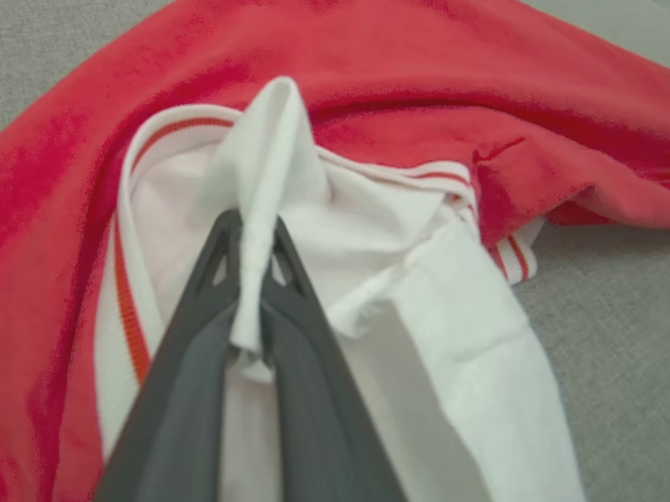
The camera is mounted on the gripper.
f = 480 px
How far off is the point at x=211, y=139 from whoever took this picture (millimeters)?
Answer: 125 millimetres
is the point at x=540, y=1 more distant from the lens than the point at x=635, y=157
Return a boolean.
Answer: True
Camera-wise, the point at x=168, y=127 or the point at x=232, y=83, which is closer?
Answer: The point at x=168, y=127
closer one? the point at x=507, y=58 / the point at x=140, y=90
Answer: The point at x=140, y=90
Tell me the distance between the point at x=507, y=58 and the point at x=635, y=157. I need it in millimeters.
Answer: 65 millimetres
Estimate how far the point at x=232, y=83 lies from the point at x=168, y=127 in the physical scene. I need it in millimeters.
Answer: 37 millimetres
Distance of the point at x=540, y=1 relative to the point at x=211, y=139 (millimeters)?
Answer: 357 millimetres
